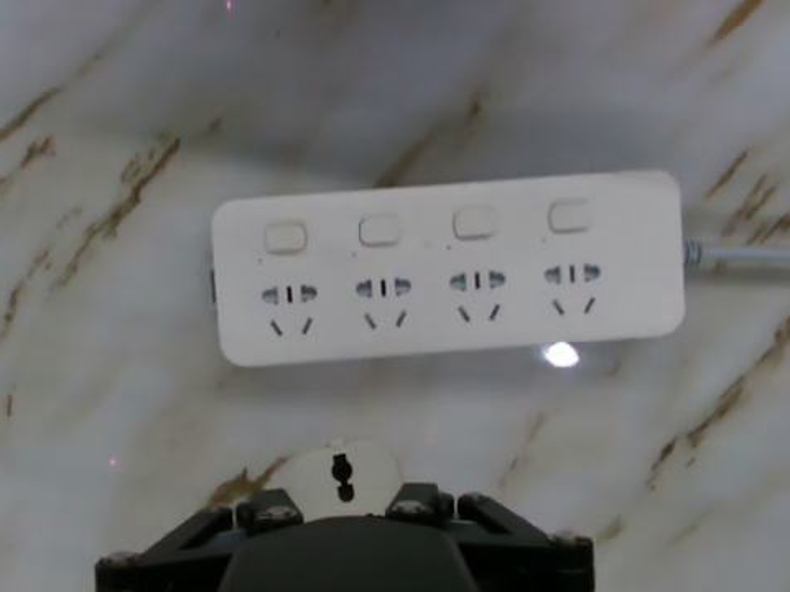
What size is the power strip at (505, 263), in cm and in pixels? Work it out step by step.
True size ≈ 20.6 cm
Edge pixels: (216, 285), (681, 251)
Size in pixels = √((681 - 216)² + (285 - 251)²) = 466 px
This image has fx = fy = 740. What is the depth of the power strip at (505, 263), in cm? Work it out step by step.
Distance from the camera = focal length · true size / size in pixels = 740 · 20.6 / 466 = 32.7 cm
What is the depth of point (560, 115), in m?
0.355
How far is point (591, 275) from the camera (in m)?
0.329
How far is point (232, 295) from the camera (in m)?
0.329
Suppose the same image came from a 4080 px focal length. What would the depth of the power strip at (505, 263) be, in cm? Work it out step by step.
Distance from the camera = focal length · true size / size in pixels = 4080 · 20.6 / 466 = 180.4 cm
